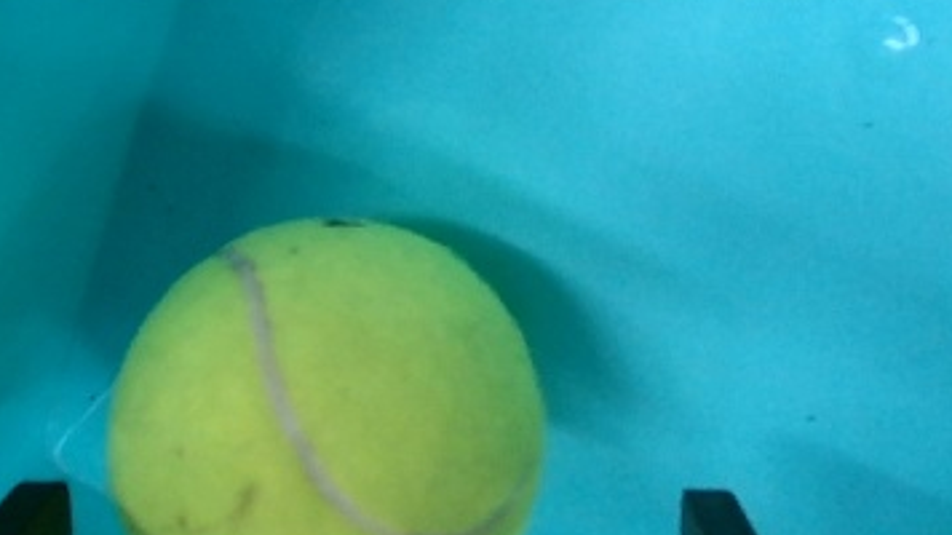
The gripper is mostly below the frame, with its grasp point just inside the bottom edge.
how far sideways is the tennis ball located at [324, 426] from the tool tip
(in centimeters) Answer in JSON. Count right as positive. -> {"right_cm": -0.7}
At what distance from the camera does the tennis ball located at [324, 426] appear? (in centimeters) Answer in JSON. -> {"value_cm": 14.0}
